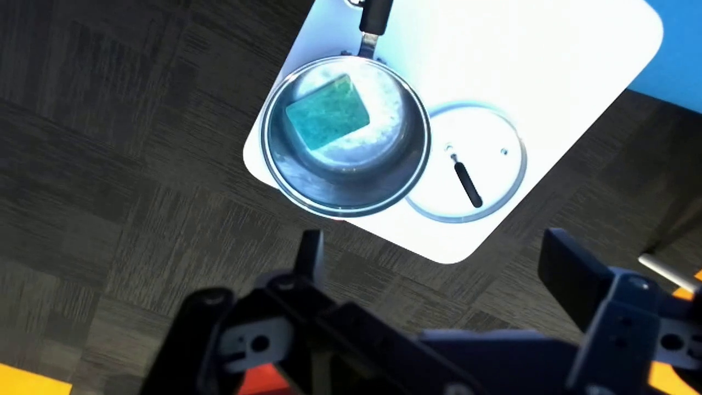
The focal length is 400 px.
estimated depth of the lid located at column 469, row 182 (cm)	47
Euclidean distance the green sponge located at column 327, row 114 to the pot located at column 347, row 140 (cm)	5
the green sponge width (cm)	9
